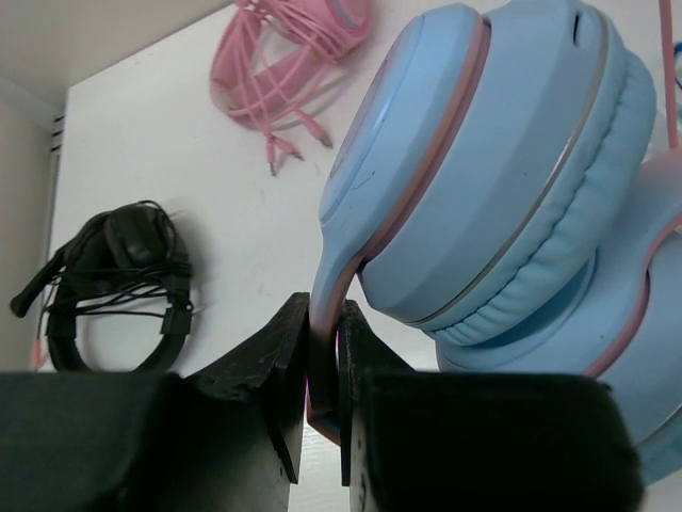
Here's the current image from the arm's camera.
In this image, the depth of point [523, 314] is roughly 94 mm.
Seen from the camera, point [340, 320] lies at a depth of 119 mm.
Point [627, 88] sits 80 mm from the camera.
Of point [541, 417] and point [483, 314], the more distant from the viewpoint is point [483, 314].
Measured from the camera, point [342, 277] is 108 mm away.
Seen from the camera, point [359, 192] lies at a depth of 96 mm.
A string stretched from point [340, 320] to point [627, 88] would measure 85 mm.
